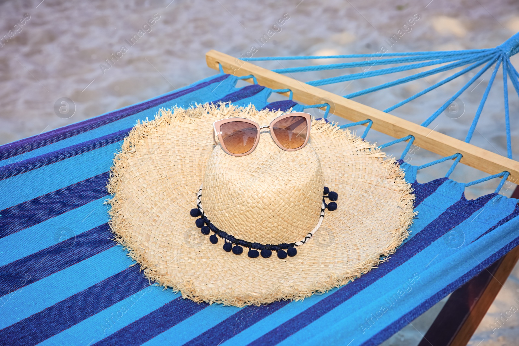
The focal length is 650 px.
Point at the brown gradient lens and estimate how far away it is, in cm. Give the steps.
Pixel: (238, 136)
Endpoints: (221, 134), (255, 138)
Size in the image = √((255 - 221)² + (138 - 134)²) = 34 px
True size ≈ 5.1 cm
Depth = focal length × true size / size in the image = 650 × 5.1 / 34 = 97.5 cm
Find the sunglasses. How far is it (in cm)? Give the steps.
Pixel: (250, 129)
Endpoints: (212, 137), (309, 128)
Size in the image = √((309 - 212)² + (137 - 128)²) = 97 px
True size ≈ 14.4 cm
Depth = focal length × true size / size in the image = 650 × 14.4 / 97 = 96.5 cm
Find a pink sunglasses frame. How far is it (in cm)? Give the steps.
Pixel: (259, 129)
Endpoints: (212, 134), (310, 127)
Size in the image = √((310 - 212)² + (134 - 127)²) = 98 px
True size ≈ 14.6 cm
Depth = focal length × true size / size in the image = 650 × 14.6 / 98 = 96.8 cm
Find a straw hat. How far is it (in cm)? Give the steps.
Pixel: (254, 207)
Endpoints: (113, 197), (412, 218)
Size in the image = √((412 - 113)² + (218 - 197)²) = 300 px
True size ≈ 44.7 cm
Depth = focal length × true size / size in the image = 650 × 44.7 / 300 = 96.9 cm
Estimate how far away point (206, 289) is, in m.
0.906
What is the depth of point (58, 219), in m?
1.017
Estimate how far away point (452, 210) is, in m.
1.070
